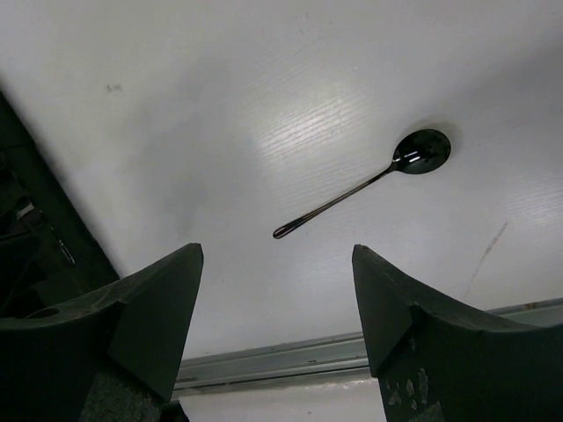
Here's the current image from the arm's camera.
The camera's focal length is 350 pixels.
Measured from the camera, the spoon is 11.8 inches away.
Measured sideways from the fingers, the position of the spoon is 4.8 inches to the right.
